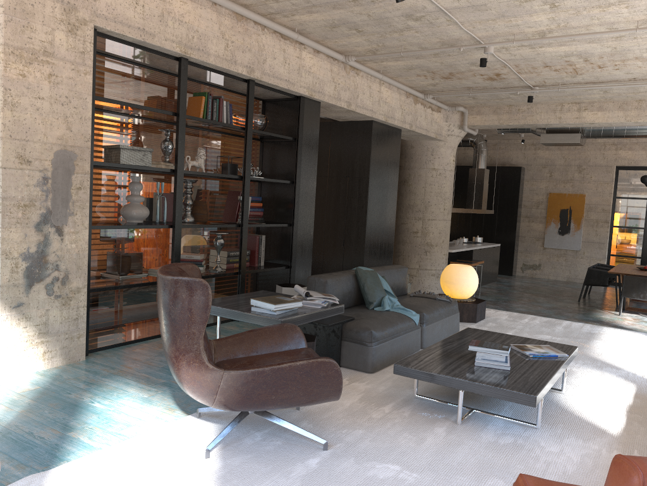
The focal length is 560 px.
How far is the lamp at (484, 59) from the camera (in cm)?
639.0
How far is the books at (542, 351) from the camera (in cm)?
419.4
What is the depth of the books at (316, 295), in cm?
434.5
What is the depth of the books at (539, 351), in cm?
419.7
